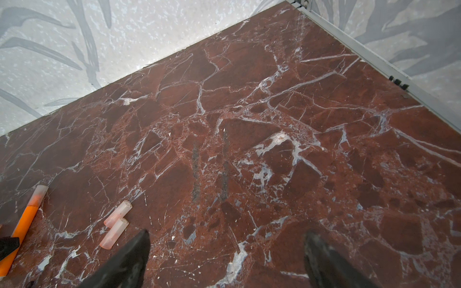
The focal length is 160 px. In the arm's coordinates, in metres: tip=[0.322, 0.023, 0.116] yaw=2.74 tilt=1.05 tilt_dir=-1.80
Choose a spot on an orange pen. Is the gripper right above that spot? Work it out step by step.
Orange pen: pixel (37, 197)
Spot straight below the gripper: (249, 244)
Gap right in the image ≈ -0.381 m
Gap up in the image ≈ 0.076 m
Image right, in the arm's axes = (cos(yaw), sin(yaw)) = (cos(2.74), sin(2.74)) = (-0.920, 0.391)
Image up, in the arm's axes = (-sin(yaw), cos(yaw)) = (-0.391, -0.920)
Move = gap right · image right + gap up · image up = -0.381 · (-0.920, 0.391) + 0.076 · (-0.391, -0.920) = (0.321, -0.219) m
New position = tip + move = (0.322, 0.023) + (0.321, -0.219) = (0.643, -0.196) m
Length of the move = √(0.321² + (-0.219)²) = 0.389 m
Lined up (within 0.02 m)? 0.389 ≥ 0.02, so no
